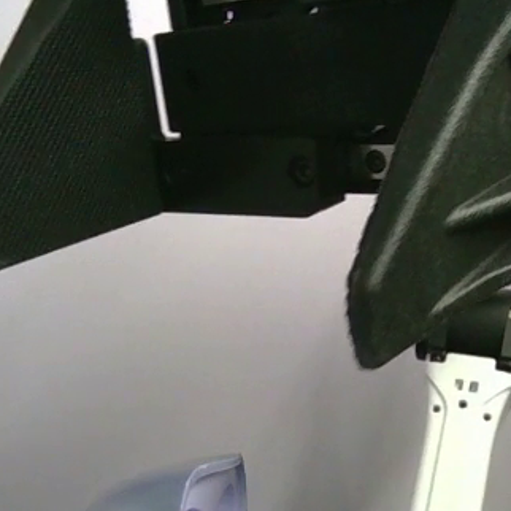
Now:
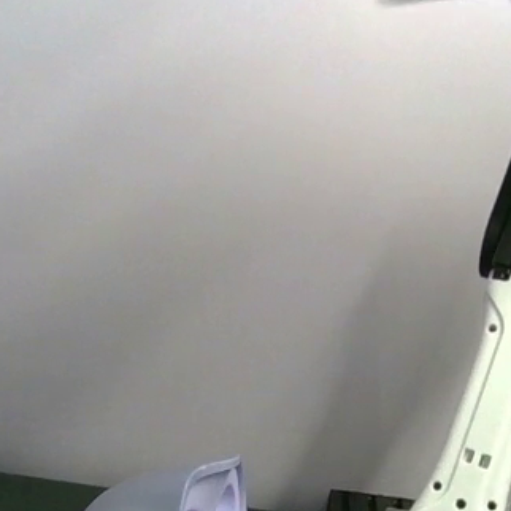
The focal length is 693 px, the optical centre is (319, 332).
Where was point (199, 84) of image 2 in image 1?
hidden
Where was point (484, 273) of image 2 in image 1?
[421, 357]
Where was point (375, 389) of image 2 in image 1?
[339, 472]
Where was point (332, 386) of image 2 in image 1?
[297, 474]
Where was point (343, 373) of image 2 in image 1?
[306, 460]
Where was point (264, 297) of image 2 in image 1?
[221, 393]
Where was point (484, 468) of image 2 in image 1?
out of view
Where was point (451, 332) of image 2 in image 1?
[407, 408]
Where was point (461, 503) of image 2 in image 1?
out of view
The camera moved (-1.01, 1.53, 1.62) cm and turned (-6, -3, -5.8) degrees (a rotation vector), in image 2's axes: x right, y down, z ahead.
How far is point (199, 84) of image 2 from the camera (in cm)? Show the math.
In image 1: hidden, so can't triangulate
Estimated depth ≈ 63.5 cm
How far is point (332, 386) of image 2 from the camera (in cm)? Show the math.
In image 1: (297, 474)
Lens distortion: small
With the camera's turn undone = (297, 474) rotated by (6, 3, 5.8) degrees = (323, 399)
Shift in y = 399 − 386 = 13 px
Pixels from centre = 399 − 332 = 67 px
Depth = (focal length × move down − pixels from centre × move ahead) ÷ shift = (693 × 1.53 − 67 × 1.62) ÷ 13 = (1060.29 − 108.54) ÷ 13 = 951.75 ÷ 13 = 73.2 cm
